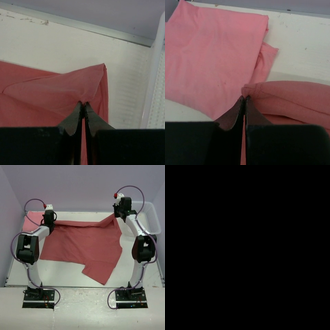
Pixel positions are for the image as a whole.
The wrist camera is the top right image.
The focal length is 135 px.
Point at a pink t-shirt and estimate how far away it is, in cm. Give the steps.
Pixel: (204, 58)
Edge pixels: (189, 107), (231, 11)
Size in pixels = √((231 − 189)² + (107 − 11)²) = 105 px
Actual size ≈ 21.0 cm
Depth = focal length × actual size ÷ size in pixels = 135 × 21.0 ÷ 105 = 27.0 cm
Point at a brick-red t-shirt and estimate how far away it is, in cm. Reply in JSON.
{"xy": [304, 99], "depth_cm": 19.8}
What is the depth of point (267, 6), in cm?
30.4
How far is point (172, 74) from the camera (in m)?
0.27
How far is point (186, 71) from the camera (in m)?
0.26
